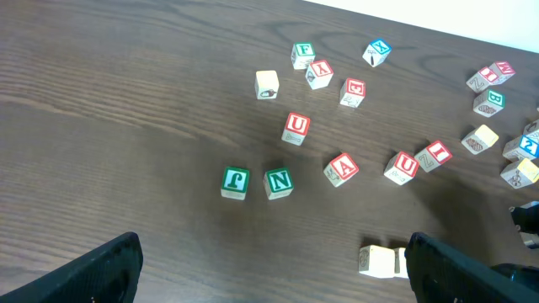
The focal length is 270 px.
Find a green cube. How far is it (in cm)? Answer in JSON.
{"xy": [234, 184], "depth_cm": 32.8}
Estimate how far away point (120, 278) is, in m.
0.085
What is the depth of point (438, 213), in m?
0.379
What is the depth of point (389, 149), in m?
0.415
